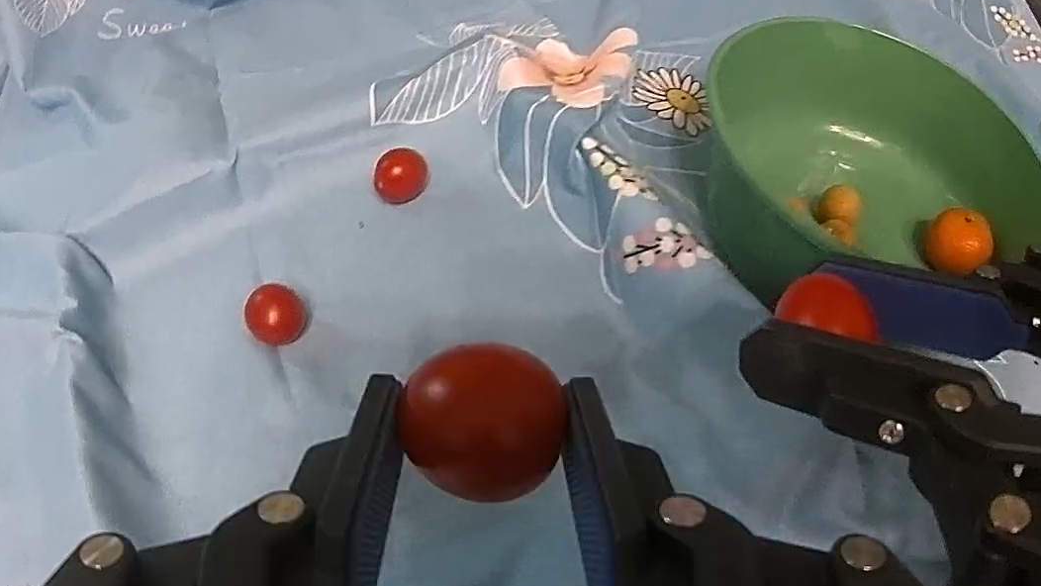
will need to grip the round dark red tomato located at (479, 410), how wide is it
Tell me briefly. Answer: I'd say 3.1 cm.
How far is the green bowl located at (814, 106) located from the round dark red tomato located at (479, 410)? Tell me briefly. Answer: It's about 32.0 cm.
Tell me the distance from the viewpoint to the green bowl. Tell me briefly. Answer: Estimated at 32.6 cm.
